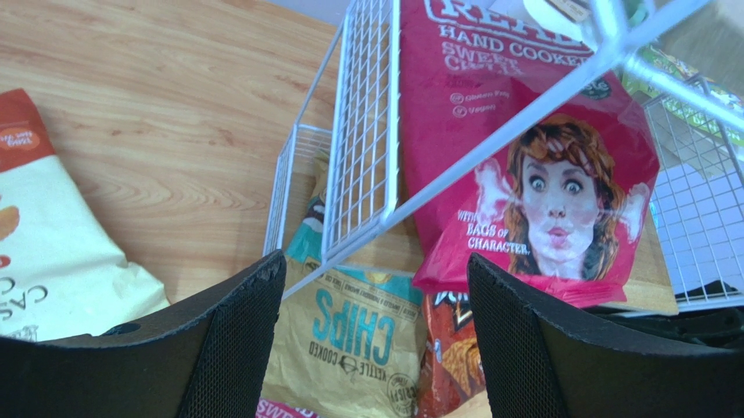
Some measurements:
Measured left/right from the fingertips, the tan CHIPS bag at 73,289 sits 0.228 m left.
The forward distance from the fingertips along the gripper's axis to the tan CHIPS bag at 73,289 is 0.052 m.
